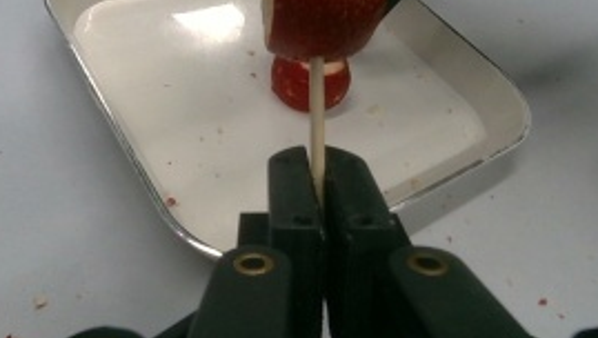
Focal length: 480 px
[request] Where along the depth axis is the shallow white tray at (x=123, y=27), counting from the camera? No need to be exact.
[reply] 0.19 meters
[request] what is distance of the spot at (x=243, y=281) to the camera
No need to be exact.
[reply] 0.06 meters
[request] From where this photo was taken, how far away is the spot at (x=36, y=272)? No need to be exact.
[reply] 0.12 meters
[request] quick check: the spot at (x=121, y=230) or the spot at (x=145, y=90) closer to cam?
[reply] the spot at (x=121, y=230)
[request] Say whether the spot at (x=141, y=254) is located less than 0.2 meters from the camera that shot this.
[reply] yes
